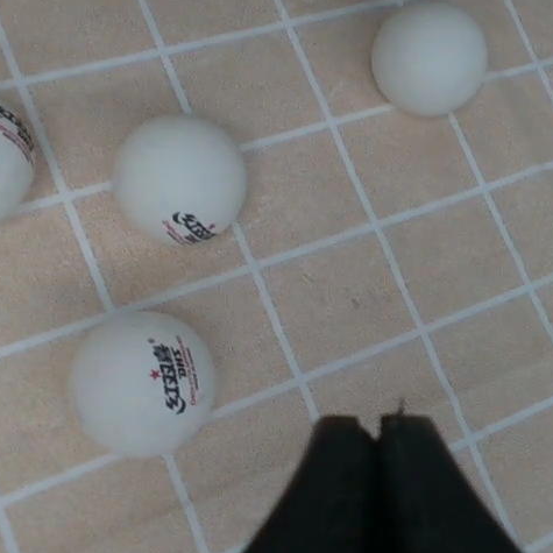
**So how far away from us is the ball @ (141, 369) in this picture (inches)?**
roughly 11.0 inches

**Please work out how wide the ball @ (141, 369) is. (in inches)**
roughly 1.5 inches

